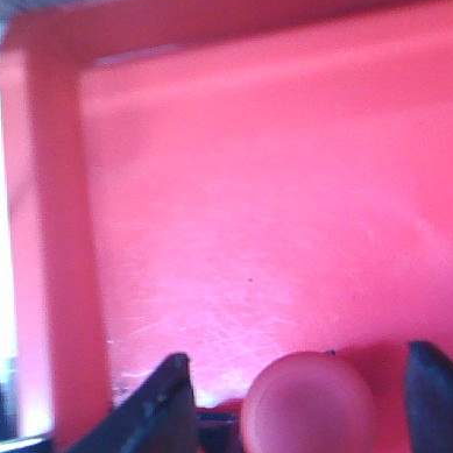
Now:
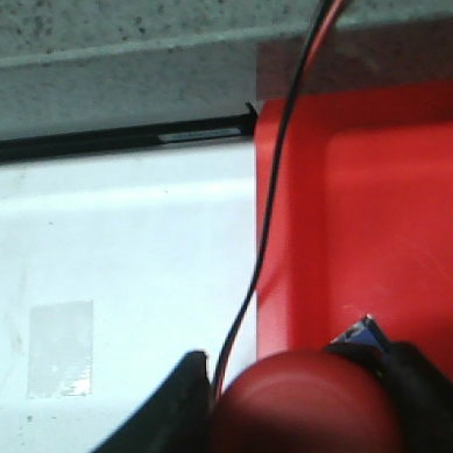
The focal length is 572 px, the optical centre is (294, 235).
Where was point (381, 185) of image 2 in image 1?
[134, 113]
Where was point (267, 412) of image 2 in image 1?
moved
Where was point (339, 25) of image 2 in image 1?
out of view
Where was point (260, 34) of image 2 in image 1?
out of view
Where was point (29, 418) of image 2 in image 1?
out of view
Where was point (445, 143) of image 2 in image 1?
[187, 72]
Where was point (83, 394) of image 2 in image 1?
out of view
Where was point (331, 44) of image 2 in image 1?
out of view
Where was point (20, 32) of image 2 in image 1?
out of view
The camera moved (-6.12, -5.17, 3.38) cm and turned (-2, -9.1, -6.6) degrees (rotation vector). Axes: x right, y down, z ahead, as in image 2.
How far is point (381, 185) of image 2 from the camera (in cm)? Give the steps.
Same point in image 1: (134, 113)
Lens distortion: small
Without the rotation = (134, 113) rotated by (2, 9.1, 6.6) degrees = (243, 84)
Parallax in x = 243 − 381 = -138 px
Pixels from centre = 243 − 294 = -51 px
Depth = (focal length × move right − pixels from centre × move ahead) / parallax = (572 × (-6.12) − (-51) × 3.38) / (-138) = (-3500.64 − (-172.38)) / (-138) = -3328.26 / (-138) = 24.1 cm
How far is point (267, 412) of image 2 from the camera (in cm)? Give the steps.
Same point in image 1: it moved, so can't triangulate
Depth by eye ≈ 9.2 cm
